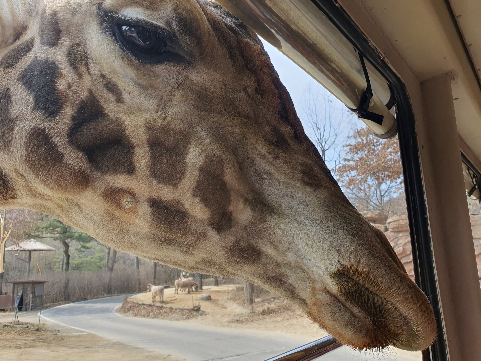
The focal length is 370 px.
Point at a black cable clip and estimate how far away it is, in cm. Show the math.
Position in the image: (367, 100)
Edges: (359, 53), (370, 120)
Size in pixels = sqrt((370 - 359)**2 + (120 - 53)**2) = 68 px
Physical size ~ 11.0 cm
Depth = focal length * physical size / size in pixels = 370 * 11.0 / 68 = 59.9 cm
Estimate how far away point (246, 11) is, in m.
0.366
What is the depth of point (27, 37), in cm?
41.7
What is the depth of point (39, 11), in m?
0.423
